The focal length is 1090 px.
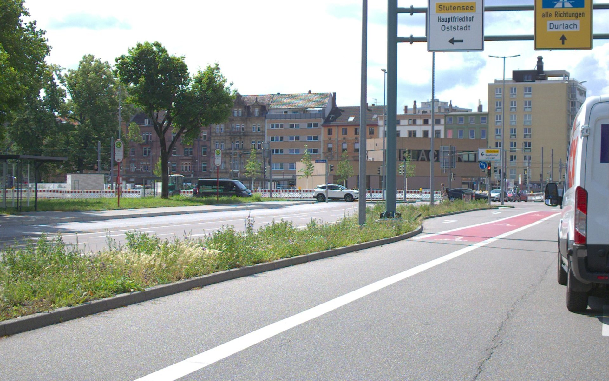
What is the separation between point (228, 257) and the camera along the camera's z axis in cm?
1569

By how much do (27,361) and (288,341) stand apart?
97.0 inches

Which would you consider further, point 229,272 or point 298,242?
point 298,242

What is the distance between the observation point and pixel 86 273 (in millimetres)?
12258

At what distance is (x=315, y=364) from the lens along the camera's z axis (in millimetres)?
8551

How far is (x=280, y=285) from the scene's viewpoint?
14.5 meters

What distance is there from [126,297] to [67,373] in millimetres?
3686

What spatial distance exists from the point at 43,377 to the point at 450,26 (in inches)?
1092

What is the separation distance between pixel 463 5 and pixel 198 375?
27399 millimetres

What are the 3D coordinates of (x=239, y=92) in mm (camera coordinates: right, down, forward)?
(-4453, -6610, 77111)

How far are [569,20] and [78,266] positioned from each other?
23616mm

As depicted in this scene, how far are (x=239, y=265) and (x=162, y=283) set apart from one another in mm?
2595

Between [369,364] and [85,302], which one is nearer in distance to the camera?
[369,364]

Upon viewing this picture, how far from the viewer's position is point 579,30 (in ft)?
109

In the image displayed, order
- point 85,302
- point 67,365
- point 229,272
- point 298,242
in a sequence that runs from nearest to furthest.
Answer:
point 67,365, point 85,302, point 229,272, point 298,242

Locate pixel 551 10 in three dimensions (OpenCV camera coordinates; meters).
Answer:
(7.63, -5.37, 33.30)

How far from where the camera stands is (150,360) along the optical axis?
8.57 metres

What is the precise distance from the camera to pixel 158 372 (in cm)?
809

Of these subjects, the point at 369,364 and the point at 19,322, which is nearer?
the point at 369,364

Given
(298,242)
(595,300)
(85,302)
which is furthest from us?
(298,242)

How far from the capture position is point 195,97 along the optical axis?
74810mm

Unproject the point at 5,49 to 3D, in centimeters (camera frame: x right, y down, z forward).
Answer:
(-1241, -570, 4546)

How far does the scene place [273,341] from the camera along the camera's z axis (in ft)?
31.7
